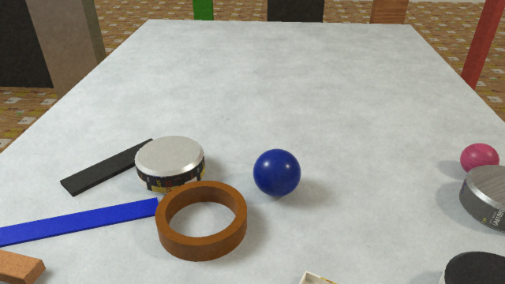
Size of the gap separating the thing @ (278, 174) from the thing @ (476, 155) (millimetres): 212
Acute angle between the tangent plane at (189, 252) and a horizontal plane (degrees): 90
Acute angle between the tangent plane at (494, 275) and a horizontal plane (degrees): 0
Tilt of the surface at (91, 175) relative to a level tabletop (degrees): 0
